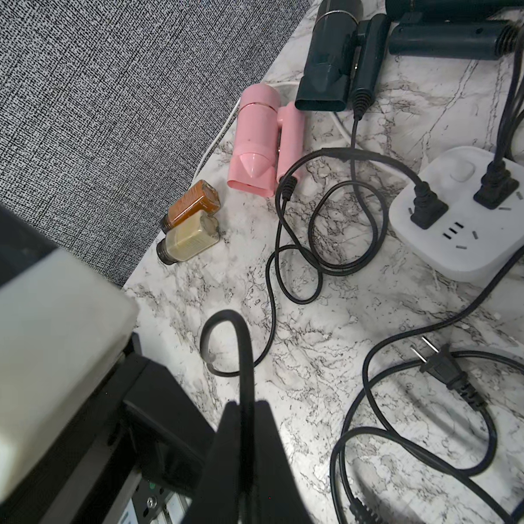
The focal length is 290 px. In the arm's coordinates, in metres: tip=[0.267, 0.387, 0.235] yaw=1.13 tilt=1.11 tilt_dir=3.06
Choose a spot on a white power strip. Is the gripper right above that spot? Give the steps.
White power strip: pixel (475, 237)
Spot straight below the gripper: (386, 433)
Gap right in the picture: about 0.097 m
Gap up in the picture: about 0.133 m
Picture right, in the arm's axes = (cos(yaw), sin(yaw)) = (cos(1.13), sin(1.13)) = (0.427, 0.904)
Picture up, in the arm's axes = (-sin(yaw), cos(yaw)) = (-0.904, 0.427)
Move = gap right * picture right + gap up * picture up = 0.097 * (0.427, 0.904) + 0.133 * (-0.904, 0.427) = (-0.079, 0.144) m
Goal = tip + move = (0.267, 0.387) + (-0.079, 0.144) = (0.188, 0.531) m
Length of the move = sqrt((-0.079)^2 + 0.144^2) = 0.164 m
Lined up (within 0.02 m)? 0.164 >= 0.02, so no
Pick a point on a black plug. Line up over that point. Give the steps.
Black plug: pixel (498, 186)
Spot straight below the gripper: (386, 433)
Gap right in the picture: about 0.121 m
Gap up in the picture: about 0.156 m
Picture right, in the arm's axes = (cos(yaw), sin(yaw)) = (cos(1.13), sin(1.13)) = (0.427, 0.904)
Picture up, in the arm's axes = (-sin(yaw), cos(yaw)) = (-0.904, 0.427)
Move = gap right * picture right + gap up * picture up = 0.121 * (0.427, 0.904) + 0.156 * (-0.904, 0.427) = (-0.089, 0.176) m
Goal = tip + move = (0.267, 0.387) + (-0.089, 0.176) = (0.178, 0.563) m
Length of the move = sqrt((-0.089)^2 + 0.176^2) = 0.197 m
Lined up before the move (within 0.02 m)? 0.197 >= 0.02, so no
